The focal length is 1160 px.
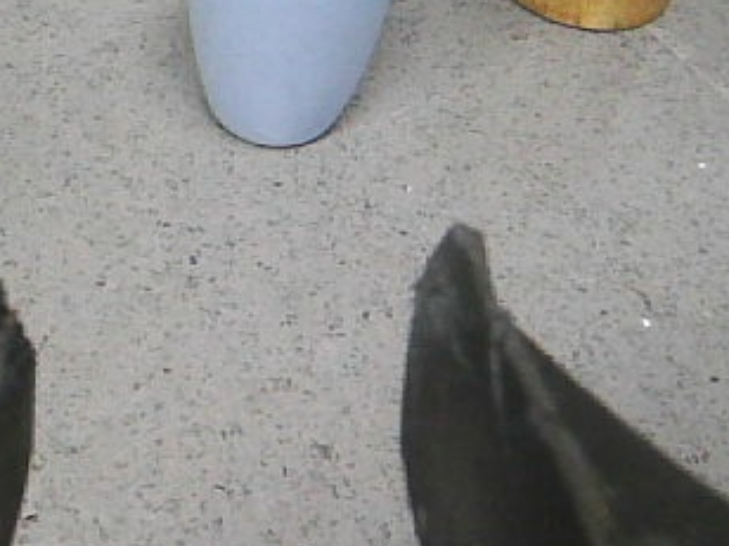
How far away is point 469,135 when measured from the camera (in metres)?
0.457

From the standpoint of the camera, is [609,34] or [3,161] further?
[609,34]

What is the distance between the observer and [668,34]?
510mm

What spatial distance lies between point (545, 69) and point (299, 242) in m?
0.143

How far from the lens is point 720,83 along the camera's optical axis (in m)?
0.496

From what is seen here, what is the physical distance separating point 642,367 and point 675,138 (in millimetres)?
112

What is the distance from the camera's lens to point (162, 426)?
36.6cm

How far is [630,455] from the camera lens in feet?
0.301

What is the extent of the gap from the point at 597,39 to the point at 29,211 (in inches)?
9.92

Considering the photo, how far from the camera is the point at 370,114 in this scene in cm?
45.7

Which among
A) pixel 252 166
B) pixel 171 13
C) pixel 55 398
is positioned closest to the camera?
pixel 55 398

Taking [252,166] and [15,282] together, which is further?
[252,166]

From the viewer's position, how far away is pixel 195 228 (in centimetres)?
41.2

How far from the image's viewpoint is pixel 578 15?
1.635ft

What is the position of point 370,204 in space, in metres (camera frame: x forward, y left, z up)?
(0.430, -0.002, 0.025)

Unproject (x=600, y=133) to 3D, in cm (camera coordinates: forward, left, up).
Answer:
(46.8, -9.3, 5.6)

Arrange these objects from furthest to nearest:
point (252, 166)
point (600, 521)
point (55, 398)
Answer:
point (252, 166)
point (55, 398)
point (600, 521)

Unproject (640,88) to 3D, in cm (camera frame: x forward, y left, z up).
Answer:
(48.8, -11.3, 7.6)

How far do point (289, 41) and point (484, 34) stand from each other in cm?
14.0

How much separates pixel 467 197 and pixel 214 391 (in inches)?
4.94

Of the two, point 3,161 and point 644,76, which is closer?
point 3,161

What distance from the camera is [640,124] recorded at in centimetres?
47.5

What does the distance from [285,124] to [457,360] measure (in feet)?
1.041
